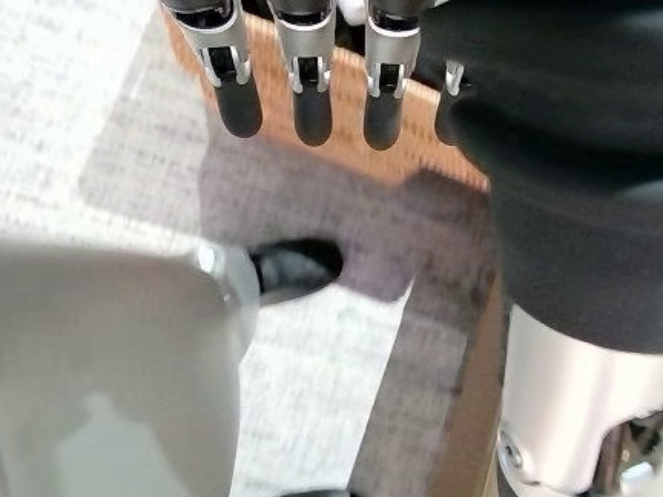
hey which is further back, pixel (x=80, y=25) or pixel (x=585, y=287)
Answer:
The more distant is pixel (x=80, y=25).
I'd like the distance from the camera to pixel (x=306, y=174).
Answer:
Somewhere near 613 mm.
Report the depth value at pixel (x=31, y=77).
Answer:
Pixel (x=31, y=77) sits about 562 mm away.
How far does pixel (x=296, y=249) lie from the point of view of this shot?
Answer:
The camera is 575 mm from pixel (x=296, y=249).
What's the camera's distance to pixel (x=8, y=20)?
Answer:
Close to 567 mm.
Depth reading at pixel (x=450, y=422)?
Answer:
The camera is 612 mm from pixel (x=450, y=422).
